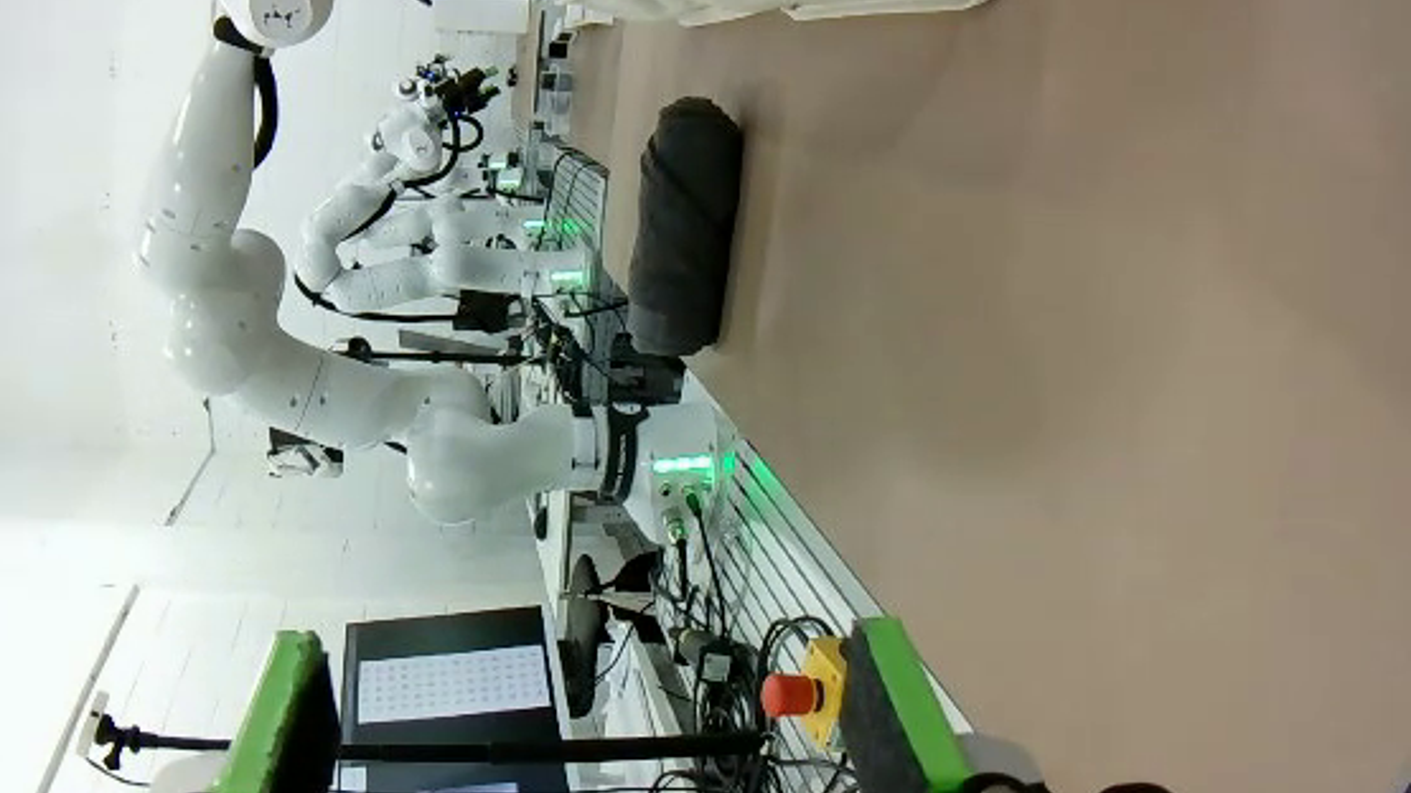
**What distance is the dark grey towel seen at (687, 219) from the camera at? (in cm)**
72.1

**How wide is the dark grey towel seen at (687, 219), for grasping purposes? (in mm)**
77

